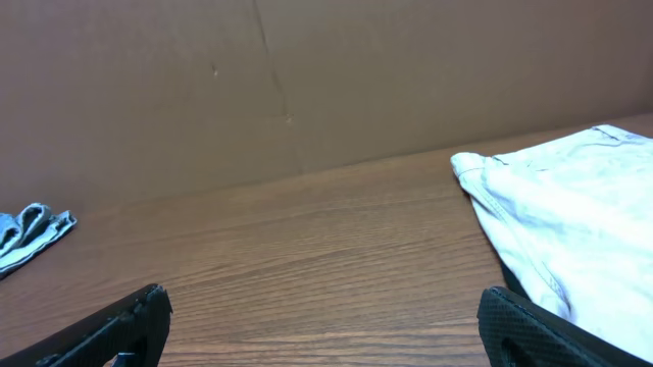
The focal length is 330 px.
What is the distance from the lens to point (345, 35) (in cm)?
53.0

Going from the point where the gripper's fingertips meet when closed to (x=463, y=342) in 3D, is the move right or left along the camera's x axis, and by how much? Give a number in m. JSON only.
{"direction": "right", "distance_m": 0.114}

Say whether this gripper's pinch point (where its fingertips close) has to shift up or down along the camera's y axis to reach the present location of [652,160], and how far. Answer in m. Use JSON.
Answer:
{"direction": "up", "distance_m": 0.059}

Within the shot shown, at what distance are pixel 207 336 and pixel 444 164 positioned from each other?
1.402ft

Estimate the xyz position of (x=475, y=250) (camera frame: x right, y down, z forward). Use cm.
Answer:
(16.6, 7.4, 35.8)

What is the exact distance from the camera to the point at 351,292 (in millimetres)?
347

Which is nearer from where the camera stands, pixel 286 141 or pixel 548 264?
pixel 548 264

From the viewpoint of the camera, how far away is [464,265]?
343mm

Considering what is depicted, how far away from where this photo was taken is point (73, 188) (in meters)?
0.709

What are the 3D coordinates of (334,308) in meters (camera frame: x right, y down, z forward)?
(0.011, 0.127, 0.332)

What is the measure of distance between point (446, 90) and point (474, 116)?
7.4cm

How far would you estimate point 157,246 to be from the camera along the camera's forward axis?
20.72 inches

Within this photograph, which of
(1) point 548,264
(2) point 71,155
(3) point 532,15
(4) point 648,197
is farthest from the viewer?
(2) point 71,155

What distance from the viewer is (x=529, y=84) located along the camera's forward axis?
0.555 m

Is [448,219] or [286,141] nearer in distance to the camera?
[448,219]

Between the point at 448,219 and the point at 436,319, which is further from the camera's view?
the point at 448,219

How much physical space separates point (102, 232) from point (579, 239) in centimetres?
72.3

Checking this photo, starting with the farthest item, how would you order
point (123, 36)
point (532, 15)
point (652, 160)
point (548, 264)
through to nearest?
point (123, 36) → point (532, 15) → point (652, 160) → point (548, 264)

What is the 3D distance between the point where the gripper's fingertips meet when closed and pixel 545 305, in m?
0.226

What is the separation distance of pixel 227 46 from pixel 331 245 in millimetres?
370

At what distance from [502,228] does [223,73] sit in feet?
1.591

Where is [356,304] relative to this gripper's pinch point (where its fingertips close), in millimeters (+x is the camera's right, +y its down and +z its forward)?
(33, 87, 235)

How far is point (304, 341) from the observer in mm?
305

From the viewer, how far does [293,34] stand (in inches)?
20.95

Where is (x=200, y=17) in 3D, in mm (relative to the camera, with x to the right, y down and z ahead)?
(-197, -264, 527)

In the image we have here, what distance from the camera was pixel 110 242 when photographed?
577 mm

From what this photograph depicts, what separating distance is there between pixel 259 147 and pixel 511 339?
1.930 ft
